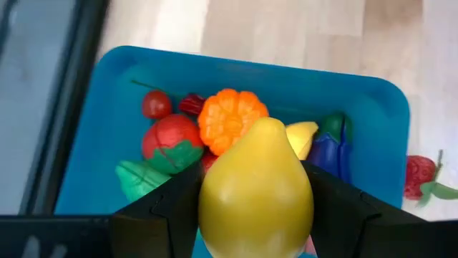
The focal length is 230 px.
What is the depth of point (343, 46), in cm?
20.2
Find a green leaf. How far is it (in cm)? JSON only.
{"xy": [179, 157], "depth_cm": 16.4}
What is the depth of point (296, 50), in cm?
20.6
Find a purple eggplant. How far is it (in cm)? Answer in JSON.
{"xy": [329, 146], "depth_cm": 15.9}
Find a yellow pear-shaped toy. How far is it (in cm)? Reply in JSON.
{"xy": [255, 193], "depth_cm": 6.9}
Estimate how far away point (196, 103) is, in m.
0.18
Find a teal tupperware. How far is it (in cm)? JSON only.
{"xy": [358, 94], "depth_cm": 14.3}
